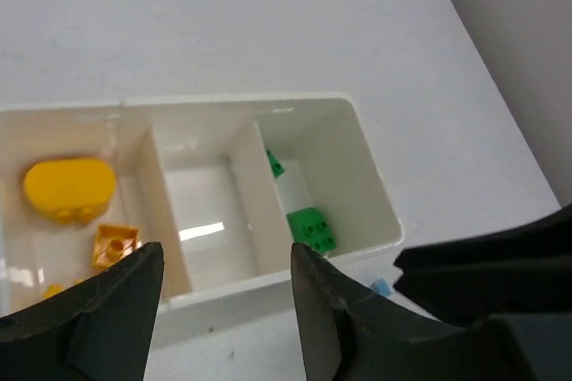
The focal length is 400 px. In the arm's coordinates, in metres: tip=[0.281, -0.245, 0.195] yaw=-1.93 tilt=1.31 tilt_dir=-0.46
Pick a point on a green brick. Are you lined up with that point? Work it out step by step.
Green brick: at (310, 227)
Spot straight below the gripper: (177, 297)
Error right in the picture ≈ 0.135 m
Error up in the picture ≈ 0.084 m
Picture right, in the arm's axes = (cos(yaw), sin(yaw)) = (cos(-1.93), sin(-1.93)) = (-0.352, -0.936)
Picture up, in the arm's axes = (-sin(yaw), cos(yaw)) = (0.936, -0.352)
Move = error right × picture right + error up × picture up = 0.135 × (-0.352, -0.936) + 0.084 × (0.936, -0.352) = (0.031, -0.156) m
Goal = tip + move = (0.281, -0.245) + (0.031, -0.156) = (0.312, -0.401) m
Distance to move = √(0.031² + (-0.156)²) = 0.159 m
Lined up (within 0.02 m)? 0.159 ≥ 0.02, so no
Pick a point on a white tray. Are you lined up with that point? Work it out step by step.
White tray: at (199, 191)
Spot straight below the gripper: (177, 297)
Error right in the picture ≈ 0.032 m
Error up in the picture ≈ 0.112 m
Picture right, in the arm's axes = (cos(yaw), sin(yaw)) = (cos(-1.93), sin(-1.93)) = (-0.352, -0.936)
Picture up, in the arm's axes = (-sin(yaw), cos(yaw)) = (0.936, -0.352)
Move = error right × picture right + error up × picture up = 0.032 × (-0.352, -0.936) + 0.112 × (0.936, -0.352) = (0.094, -0.069) m
Goal = tip + move = (0.281, -0.245) + (0.094, -0.069) = (0.375, -0.314) m
Distance to move = √(0.094² + (-0.069)²) = 0.117 m
Lined up (within 0.02 m)? 0.117 ≥ 0.02, so no
